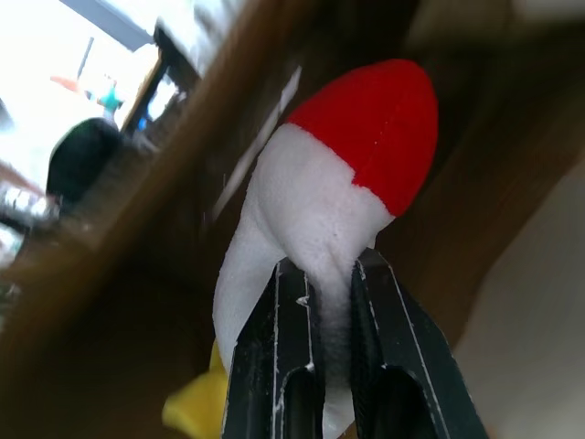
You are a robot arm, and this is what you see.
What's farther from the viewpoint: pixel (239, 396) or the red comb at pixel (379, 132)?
the red comb at pixel (379, 132)
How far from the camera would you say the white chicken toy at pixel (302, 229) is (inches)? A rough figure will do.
about 3 in
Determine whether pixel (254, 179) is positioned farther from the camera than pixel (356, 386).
yes
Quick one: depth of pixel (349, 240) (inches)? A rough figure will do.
about 3 in
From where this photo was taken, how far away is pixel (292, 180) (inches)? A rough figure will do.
about 3 in
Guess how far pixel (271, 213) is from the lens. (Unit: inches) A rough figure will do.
about 3 in
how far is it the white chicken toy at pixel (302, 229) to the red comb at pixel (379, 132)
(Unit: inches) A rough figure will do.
about 1 in
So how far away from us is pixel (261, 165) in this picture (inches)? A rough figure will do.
about 4 in
